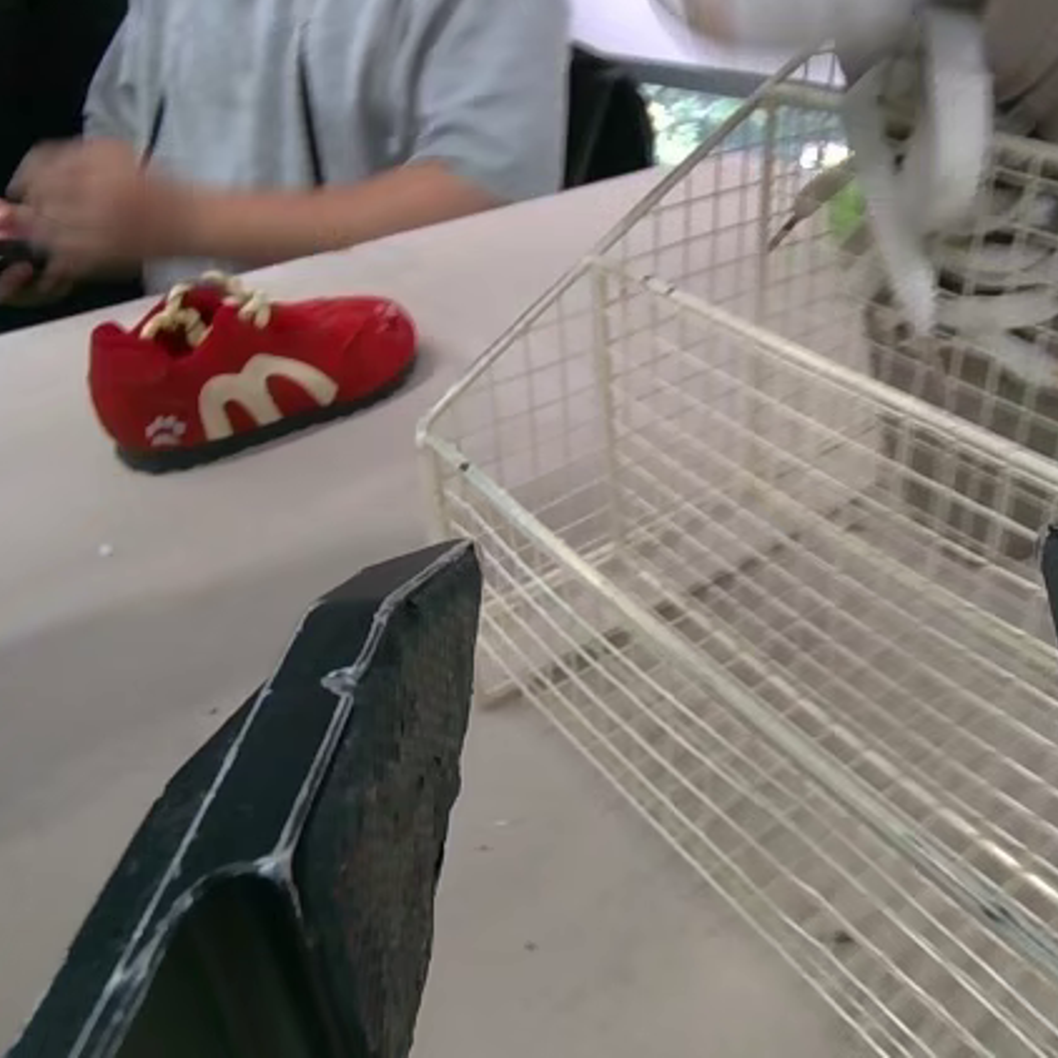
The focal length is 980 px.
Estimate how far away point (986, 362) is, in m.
0.285
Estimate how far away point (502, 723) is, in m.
0.317
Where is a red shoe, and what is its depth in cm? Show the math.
Position in the image: (226, 369)
Edge pixels: (97, 405), (396, 306)
Apparent size = sqrt((396 - 97)^2 + (405 - 306)^2) = 315 px
Real size ≈ 14.4 cm
Depth = focal length * real size / apparent size = 980 * 14.4 / 315 = 44.8 cm
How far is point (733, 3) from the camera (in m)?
0.203
